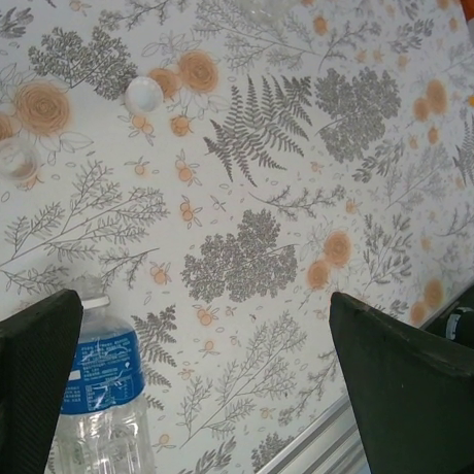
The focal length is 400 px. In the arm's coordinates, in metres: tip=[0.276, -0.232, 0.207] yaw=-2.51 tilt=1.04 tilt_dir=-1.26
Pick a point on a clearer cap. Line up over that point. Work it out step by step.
Clearer cap: pixel (14, 157)
Where the gripper would land: (92, 290)
Error right in the picture ~ -0.061 m
Error up in the picture ~ 0.101 m
Picture right, in the arm's axes = (cos(yaw), sin(yaw)) = (cos(-2.51), sin(-2.51)) = (-0.807, -0.590)
Picture up, in the arm's axes = (-sin(yaw), cos(yaw)) = (0.590, -0.807)
Move = error right * picture right + error up * picture up = -0.061 * (-0.807, -0.590) + 0.101 * (0.590, -0.807) = (0.109, -0.046) m
Target = tip + move = (0.276, -0.232) + (0.109, -0.046) = (0.385, -0.278) m
Length of the move = sqrt(0.109**2 + (-0.046)**2) = 0.118 m
Lined up before the move (within 0.02 m)? 0.118 >= 0.02, so no
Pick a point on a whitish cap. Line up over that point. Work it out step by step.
Whitish cap: pixel (143, 93)
Where the gripper would land: (92, 290)
Error right in the picture ~ 0.035 m
Error up in the picture ~ 0.165 m
Picture right, in the arm's axes = (cos(yaw), sin(yaw)) = (cos(-2.51), sin(-2.51)) = (-0.807, -0.590)
Picture up, in the arm's axes = (-sin(yaw), cos(yaw)) = (0.590, -0.807)
Move = error right * picture right + error up * picture up = 0.035 * (-0.807, -0.590) + 0.165 * (0.590, -0.807) = (0.069, -0.154) m
Target = tip + move = (0.276, -0.232) + (0.069, -0.154) = (0.345, -0.386) m
Length of the move = sqrt(0.069**2 + (-0.154)**2) = 0.169 m
Lined up before the move (within 0.02 m)? 0.169 >= 0.02, so no
